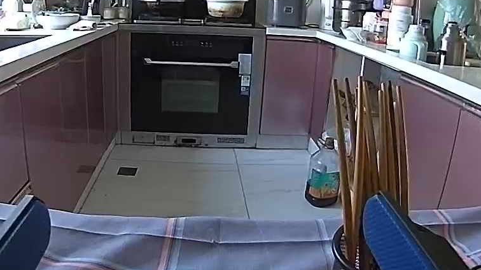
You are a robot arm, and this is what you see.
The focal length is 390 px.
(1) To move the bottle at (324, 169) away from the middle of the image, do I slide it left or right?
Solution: right
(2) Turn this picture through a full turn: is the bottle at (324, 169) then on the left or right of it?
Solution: right
